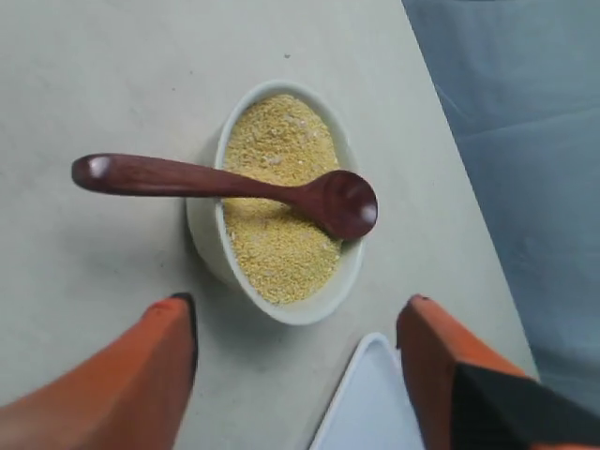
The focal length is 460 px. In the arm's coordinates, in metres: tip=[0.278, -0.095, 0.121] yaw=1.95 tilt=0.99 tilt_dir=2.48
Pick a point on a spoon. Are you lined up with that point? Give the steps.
Spoon: at (338, 199)
Going straight down, the gripper lands at: (64, 294)
Error right in the image ≈ 0.123 m
Error up in the image ≈ 0.046 m
Image right, in the arm's axes = (cos(yaw), sin(yaw)) = (cos(1.95), sin(1.95)) = (-0.370, 0.929)
Image up, in the arm's axes = (-sin(yaw), cos(yaw)) = (-0.929, -0.370)
Move = error right × image right + error up × image up = 0.123 × (-0.370, 0.929) + 0.046 × (-0.929, -0.370) = (-0.088, 0.097) m
Goal = tip + move = (0.278, -0.095) + (-0.088, 0.097) = (0.190, 0.002) m
Length of the move = √((-0.088)² + 0.097²) = 0.131 m
Lined up (within 0.02 m)? 0.131 ≥ 0.02, so no
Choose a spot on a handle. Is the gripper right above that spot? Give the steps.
Handle: at (113, 173)
Going straight down, the gripper lands at: (64, 294)
Error right in the image ≈ -0.011 m, ignoring height (the point only appears right of the landing spot because of the viewpoint)
Error up in the image ≈ 0.044 m
Image right, in the arm's axes = (cos(yaw), sin(yaw)) = (cos(1.95), sin(1.95)) = (-0.370, 0.929)
Image up, in the arm's axes = (-sin(yaw), cos(yaw)) = (-0.929, -0.370)
Move = error right × image right + error up × image up = -0.011 × (-0.370, 0.929) + 0.044 × (-0.929, -0.370) = (-0.037, -0.026) m
Goal = tip + move = (0.278, -0.095) + (-0.037, -0.026) = (0.241, -0.121) m
Length of the move = √((-0.037)² + (-0.026)²) = 0.045 m
Lined up (within 0.02 m)? 0.045 ≥ 0.02, so no
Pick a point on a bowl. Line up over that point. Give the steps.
Bowl: at (204, 211)
Going straight down, the gripper lands at: (64, 294)
Error right in the image ≈ 0.041 m
Error up in the image ≈ 0.035 m
Image right, in the arm's axes = (cos(yaw), sin(yaw)) = (cos(1.95), sin(1.95)) = (-0.370, 0.929)
Image up, in the arm's axes = (-sin(yaw), cos(yaw)) = (-0.929, -0.370)
Move = error right × image right + error up × image up = 0.041 × (-0.370, 0.929) + 0.035 × (-0.929, -0.370) = (-0.048, 0.025) m
Goal = tip + move = (0.278, -0.095) + (-0.048, 0.025) = (0.230, -0.070) m
Length of the move = √((-0.048)² + 0.025²) = 0.054 m
Lined up to begin with (within 0.02 m)? 0.054 ≥ 0.02, so no
